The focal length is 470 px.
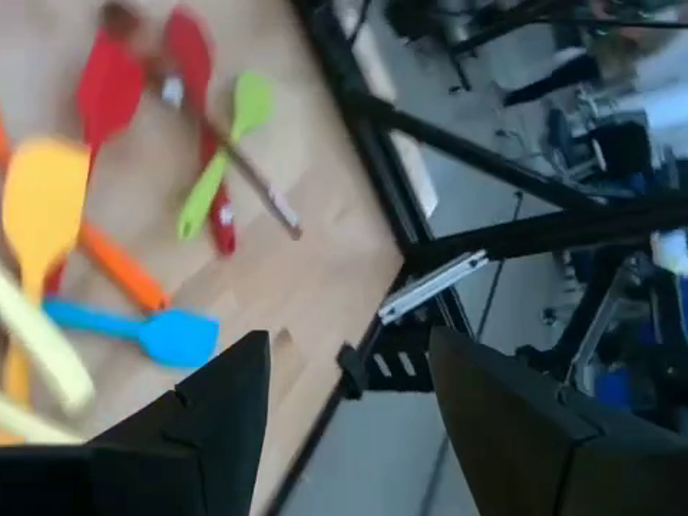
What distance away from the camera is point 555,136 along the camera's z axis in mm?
4053

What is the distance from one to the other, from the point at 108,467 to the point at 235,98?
1.292 ft

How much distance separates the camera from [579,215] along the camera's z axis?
51.4cm

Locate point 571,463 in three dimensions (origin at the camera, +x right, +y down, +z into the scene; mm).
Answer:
(28, 26, 60)

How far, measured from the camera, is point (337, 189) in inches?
20.64

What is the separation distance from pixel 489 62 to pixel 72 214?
4.342 meters

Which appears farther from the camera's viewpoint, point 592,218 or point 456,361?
point 592,218

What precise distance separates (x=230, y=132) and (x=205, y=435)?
0.364m

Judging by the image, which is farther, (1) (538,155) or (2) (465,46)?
(1) (538,155)

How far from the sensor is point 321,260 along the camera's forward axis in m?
0.476

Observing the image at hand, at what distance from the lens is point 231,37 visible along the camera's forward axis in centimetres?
41.8

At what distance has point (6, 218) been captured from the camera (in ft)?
0.694

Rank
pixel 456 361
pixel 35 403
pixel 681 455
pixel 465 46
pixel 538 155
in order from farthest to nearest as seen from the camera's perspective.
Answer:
pixel 538 155
pixel 465 46
pixel 35 403
pixel 456 361
pixel 681 455

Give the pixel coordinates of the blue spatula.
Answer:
[56, 310]

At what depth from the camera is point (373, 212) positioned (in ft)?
1.908

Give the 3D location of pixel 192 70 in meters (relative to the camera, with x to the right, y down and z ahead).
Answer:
(-0.119, -0.148, 0.357)

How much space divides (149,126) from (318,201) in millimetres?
204

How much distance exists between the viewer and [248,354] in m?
0.088
